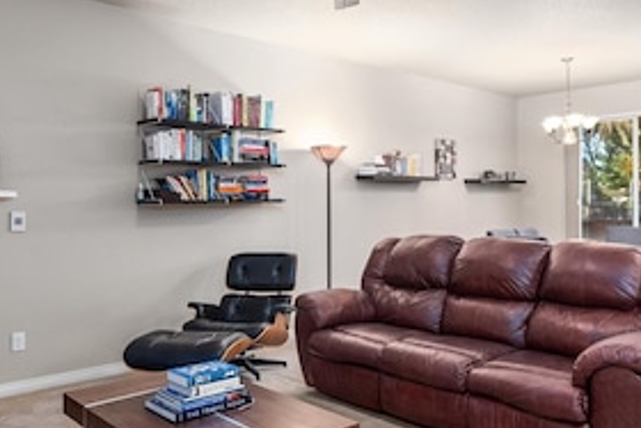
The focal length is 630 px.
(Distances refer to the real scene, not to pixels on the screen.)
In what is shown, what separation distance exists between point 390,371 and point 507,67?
4.09 m

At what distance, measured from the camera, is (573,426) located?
254 cm

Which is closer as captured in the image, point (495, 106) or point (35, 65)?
point (35, 65)

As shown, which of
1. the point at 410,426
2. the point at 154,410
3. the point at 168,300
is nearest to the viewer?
the point at 154,410

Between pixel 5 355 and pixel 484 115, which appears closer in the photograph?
pixel 5 355

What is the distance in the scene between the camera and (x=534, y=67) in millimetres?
6279

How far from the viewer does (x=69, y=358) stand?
419 cm

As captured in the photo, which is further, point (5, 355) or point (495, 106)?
point (495, 106)

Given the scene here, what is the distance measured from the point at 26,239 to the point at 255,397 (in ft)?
7.34

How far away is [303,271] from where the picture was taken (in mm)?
5604

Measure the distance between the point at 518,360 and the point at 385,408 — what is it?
0.78m

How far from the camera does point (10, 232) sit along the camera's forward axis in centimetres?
397

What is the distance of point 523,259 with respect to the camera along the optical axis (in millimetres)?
3505

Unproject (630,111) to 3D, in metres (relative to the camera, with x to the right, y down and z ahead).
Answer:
(3.50, -1.15, 6.98)

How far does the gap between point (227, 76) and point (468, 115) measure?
11.1 feet

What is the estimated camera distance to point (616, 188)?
7234 millimetres

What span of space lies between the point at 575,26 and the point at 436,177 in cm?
234

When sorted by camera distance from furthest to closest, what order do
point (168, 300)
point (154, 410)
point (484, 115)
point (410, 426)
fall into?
point (484, 115)
point (168, 300)
point (410, 426)
point (154, 410)

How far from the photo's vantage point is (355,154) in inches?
238

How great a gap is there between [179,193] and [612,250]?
2846mm

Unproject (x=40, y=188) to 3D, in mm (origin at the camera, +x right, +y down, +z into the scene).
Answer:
(-1783, -152, 4070)

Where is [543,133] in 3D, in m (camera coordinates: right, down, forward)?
(2.77, -0.98, 7.69)

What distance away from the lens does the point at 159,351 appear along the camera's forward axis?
352 centimetres
